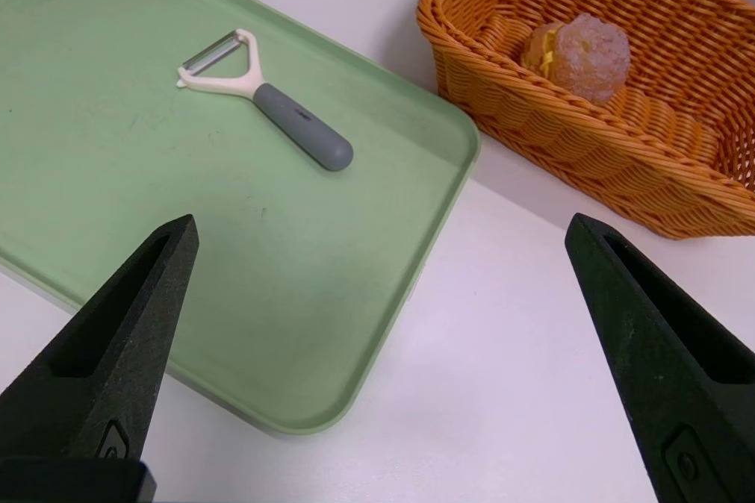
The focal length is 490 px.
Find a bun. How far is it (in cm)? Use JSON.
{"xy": [585, 54], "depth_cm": 34.0}
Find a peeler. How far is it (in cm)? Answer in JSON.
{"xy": [263, 91], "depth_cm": 34.1}
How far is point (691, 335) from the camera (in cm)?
8.3
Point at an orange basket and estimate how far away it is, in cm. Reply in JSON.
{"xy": [603, 158], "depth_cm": 32.4}
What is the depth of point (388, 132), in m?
0.364
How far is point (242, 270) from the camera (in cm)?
30.2
